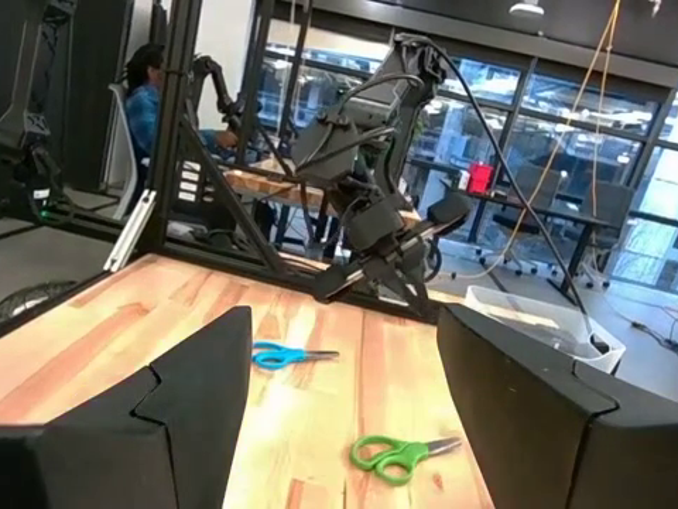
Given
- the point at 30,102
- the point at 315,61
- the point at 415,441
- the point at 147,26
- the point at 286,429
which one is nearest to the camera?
the point at 286,429

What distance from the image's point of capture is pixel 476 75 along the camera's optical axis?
3.924 m

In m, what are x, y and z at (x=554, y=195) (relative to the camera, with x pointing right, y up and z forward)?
(1.849, 0.506, 4.065)

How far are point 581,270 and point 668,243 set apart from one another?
2.531ft

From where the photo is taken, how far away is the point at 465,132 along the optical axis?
385.3cm

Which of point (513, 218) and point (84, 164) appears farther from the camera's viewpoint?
point (513, 218)

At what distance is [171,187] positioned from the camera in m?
0.736

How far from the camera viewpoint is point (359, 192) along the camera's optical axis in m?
0.490

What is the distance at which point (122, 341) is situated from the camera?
1.625ft

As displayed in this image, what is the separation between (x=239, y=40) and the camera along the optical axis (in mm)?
3338

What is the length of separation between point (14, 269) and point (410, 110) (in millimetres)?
2465

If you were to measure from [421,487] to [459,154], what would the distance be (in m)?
3.749

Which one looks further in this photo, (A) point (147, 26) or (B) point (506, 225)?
(B) point (506, 225)

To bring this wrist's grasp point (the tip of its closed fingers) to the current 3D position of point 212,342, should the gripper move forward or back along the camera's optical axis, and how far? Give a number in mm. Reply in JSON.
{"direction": "back", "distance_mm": 28}

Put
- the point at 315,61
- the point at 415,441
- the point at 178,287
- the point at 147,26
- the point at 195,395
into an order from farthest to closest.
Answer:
the point at 315,61 → the point at 147,26 → the point at 178,287 → the point at 415,441 → the point at 195,395

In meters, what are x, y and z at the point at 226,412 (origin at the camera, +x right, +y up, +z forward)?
(-0.020, -0.028, 0.082)

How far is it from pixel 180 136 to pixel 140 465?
0.736 m

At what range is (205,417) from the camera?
7.1cm

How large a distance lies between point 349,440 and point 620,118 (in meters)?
4.402

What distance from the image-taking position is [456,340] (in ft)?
0.319

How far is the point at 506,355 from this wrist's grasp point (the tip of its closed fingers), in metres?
0.039

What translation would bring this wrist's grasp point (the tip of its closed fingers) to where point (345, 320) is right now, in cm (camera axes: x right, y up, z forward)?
(0.4, -8.1, 58.9)

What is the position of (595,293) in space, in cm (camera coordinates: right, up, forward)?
(234.1, -35.5, 434.0)

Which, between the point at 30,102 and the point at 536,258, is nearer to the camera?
the point at 30,102

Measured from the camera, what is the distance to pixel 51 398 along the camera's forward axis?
0.385 metres

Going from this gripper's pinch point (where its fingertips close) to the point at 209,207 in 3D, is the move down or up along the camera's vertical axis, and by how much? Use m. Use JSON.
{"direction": "up", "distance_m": 0.099}

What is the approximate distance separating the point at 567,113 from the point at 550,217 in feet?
2.860
